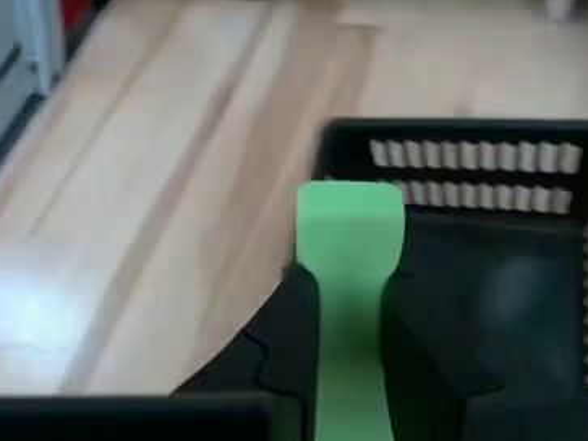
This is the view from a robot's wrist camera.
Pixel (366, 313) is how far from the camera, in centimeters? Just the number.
9.8

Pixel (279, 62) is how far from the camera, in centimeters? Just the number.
30.3

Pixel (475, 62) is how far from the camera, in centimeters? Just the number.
26.1

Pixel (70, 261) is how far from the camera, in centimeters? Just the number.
28.3

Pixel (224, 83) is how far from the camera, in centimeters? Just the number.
30.9

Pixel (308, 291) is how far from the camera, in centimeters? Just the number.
9.3

